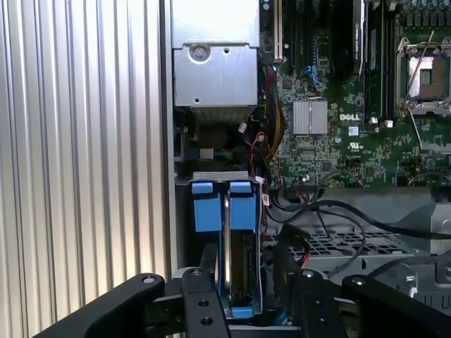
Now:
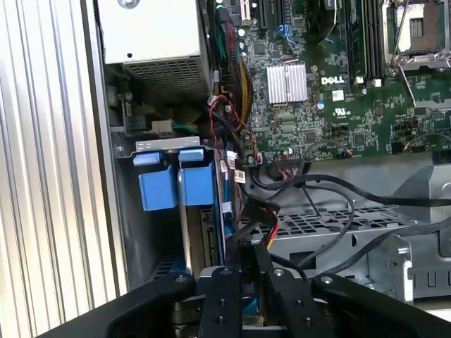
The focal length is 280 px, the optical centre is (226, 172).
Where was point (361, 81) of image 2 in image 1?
[376, 121]
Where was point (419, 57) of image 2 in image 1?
[426, 103]
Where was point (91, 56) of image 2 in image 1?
[166, 99]
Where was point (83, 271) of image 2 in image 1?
[107, 274]
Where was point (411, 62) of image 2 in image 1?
[419, 107]
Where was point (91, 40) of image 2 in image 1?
[167, 85]
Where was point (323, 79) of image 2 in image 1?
[341, 115]
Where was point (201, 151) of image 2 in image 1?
[249, 183]
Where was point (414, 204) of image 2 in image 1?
[416, 235]
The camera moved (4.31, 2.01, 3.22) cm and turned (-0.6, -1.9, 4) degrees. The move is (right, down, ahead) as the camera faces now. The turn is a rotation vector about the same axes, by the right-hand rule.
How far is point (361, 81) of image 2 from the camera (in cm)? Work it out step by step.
Same point in image 1: (376, 121)
Lens distortion: small
Without the rotation = (376, 121) rotated by (0.6, 1.9, -4) degrees = (384, 106)
Disparity in y = 106 - 81 = 25 px
Pixels from centre = 106 - 172 = -66 px
Depth = (focal length * move down - pixels from centre * move ahead) / disparity = (280 * 2.01 - (-66) * 3.22) / 25 = (562.8 - (-212.52)) / 25 = 775.32 / 25 = 31.0 cm
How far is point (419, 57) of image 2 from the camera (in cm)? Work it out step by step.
Same point in image 1: (426, 103)
Lens distortion: small
Without the rotation = (426, 103) rotated by (0.6, 1.9, -4) degrees = (435, 84)
Disparity in y = 84 - 57 = 27 px
Pixels from centre = 84 - 172 = -88 px
Depth = (focal length * move down - pixels from centre * move ahead) / disparity = (280 * 2.01 - (-88) * 3.22) / 27 = (562.8 - (-283.36)) / 27 = 846.16 / 27 = 31.3 cm
